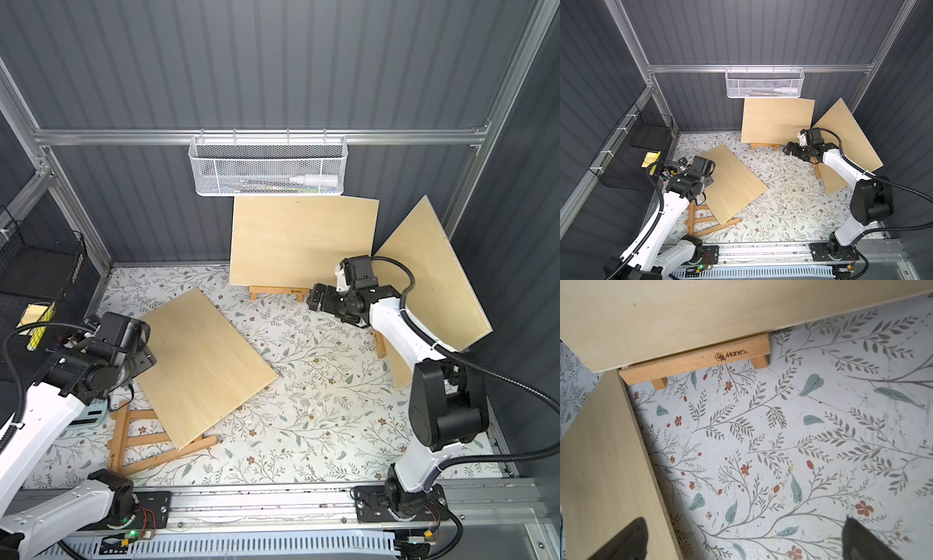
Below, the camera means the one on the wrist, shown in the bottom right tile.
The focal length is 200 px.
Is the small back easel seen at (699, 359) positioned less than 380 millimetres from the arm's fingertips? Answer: yes
